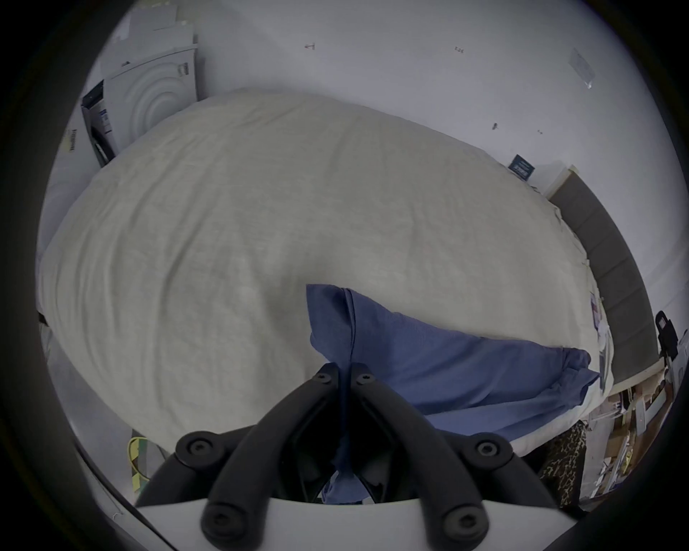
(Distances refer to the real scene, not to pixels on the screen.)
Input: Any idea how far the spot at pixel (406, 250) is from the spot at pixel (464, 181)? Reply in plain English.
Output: I get 37.2 cm.
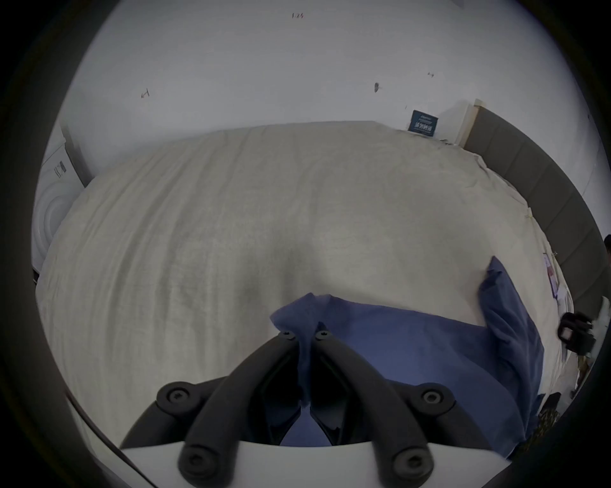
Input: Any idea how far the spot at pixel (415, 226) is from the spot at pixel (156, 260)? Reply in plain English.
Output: I get 40.9 cm.
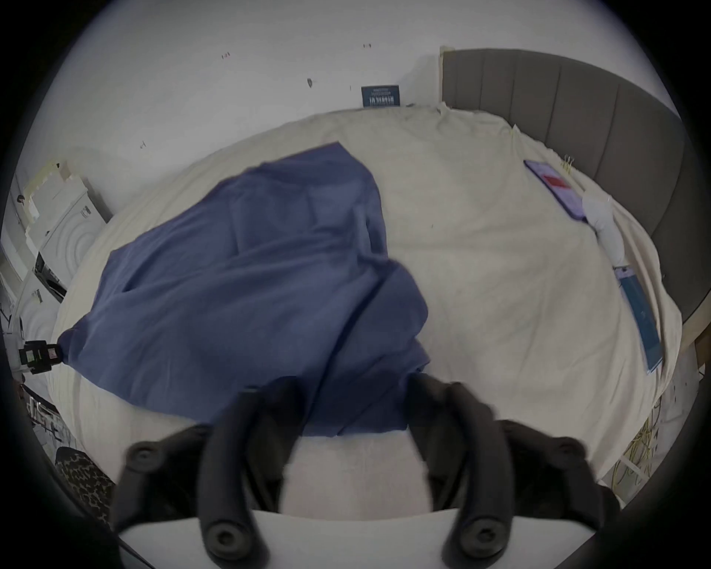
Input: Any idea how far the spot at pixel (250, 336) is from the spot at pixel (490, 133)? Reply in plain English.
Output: I get 61.8 cm.
